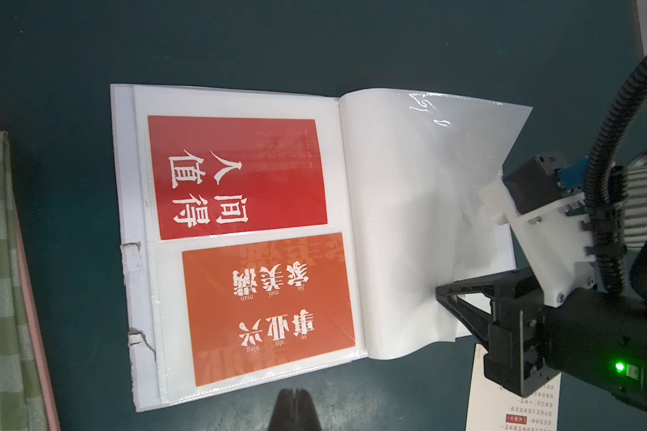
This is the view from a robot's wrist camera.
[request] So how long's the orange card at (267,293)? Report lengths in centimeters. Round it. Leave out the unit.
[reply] 14
